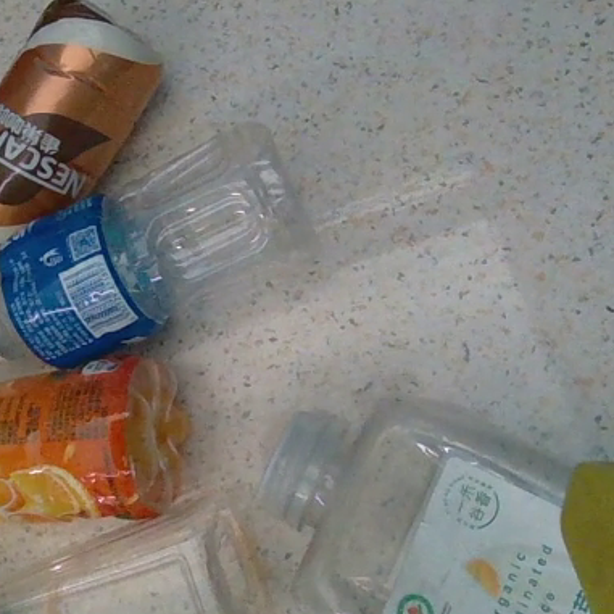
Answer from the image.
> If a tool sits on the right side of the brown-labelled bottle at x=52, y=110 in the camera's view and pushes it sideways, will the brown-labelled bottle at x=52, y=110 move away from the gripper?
Yes.
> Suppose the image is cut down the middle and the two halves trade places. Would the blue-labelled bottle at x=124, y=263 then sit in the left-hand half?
No.
